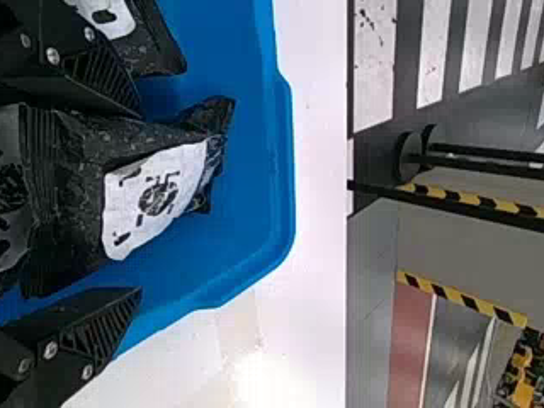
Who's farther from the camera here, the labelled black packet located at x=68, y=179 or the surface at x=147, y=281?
The surface at x=147, y=281
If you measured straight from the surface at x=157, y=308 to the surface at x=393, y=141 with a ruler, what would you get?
Approximately 217.9 cm
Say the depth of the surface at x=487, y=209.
Approximately 135.5 cm
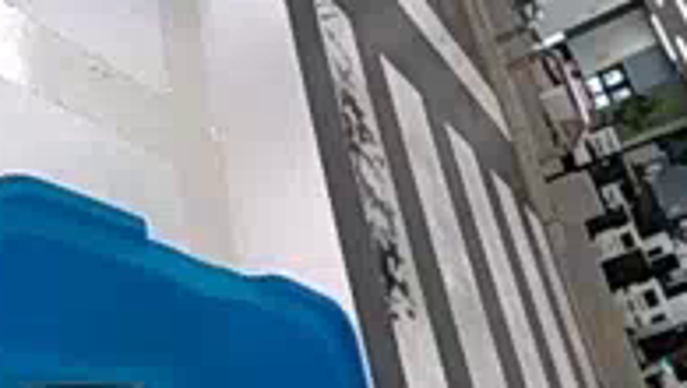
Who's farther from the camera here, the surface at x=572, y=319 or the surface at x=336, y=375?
The surface at x=572, y=319
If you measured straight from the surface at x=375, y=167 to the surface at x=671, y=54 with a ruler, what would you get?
Approximately 520.6 cm
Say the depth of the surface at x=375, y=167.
Approximately 326.9 cm
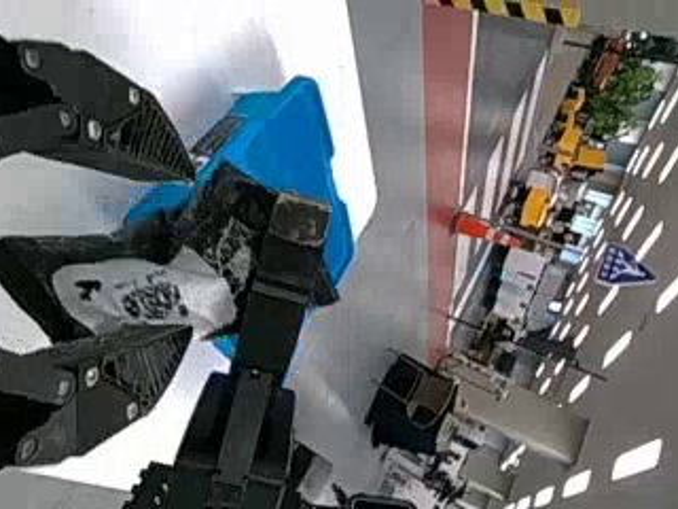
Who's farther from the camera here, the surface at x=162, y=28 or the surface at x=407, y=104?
The surface at x=407, y=104
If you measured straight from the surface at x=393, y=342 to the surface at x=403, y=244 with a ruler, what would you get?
Approximately 123.7 cm
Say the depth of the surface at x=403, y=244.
Approximately 389.1 cm
